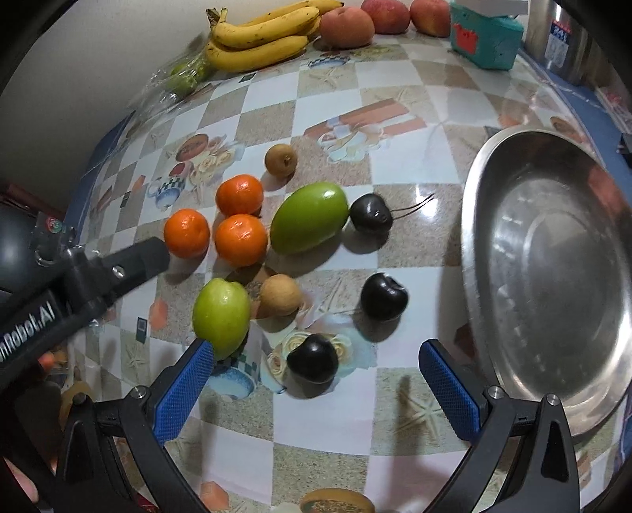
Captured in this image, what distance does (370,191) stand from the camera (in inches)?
6.43

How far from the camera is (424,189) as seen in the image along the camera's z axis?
0.153m

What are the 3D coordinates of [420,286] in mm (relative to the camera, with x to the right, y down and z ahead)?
(66, 9, 140)

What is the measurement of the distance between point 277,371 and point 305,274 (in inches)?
2.71

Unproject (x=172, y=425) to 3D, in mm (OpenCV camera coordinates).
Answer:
(-49, 53, 61)

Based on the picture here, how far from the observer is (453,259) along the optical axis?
0.451 feet

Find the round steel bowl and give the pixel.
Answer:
[553, 276]

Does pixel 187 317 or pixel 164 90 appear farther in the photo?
pixel 164 90

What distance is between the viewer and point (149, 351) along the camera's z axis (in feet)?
0.607

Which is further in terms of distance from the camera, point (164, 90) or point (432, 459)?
point (164, 90)

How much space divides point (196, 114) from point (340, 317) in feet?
1.064

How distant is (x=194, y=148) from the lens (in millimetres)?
235

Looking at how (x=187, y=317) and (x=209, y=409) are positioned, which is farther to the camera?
(x=187, y=317)

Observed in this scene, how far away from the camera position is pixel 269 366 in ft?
0.502

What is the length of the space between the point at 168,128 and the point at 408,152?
1.121 ft

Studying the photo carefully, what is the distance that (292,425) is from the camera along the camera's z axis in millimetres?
139

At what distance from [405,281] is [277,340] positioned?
9.1 cm

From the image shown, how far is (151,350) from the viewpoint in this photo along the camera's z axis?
18.5 centimetres
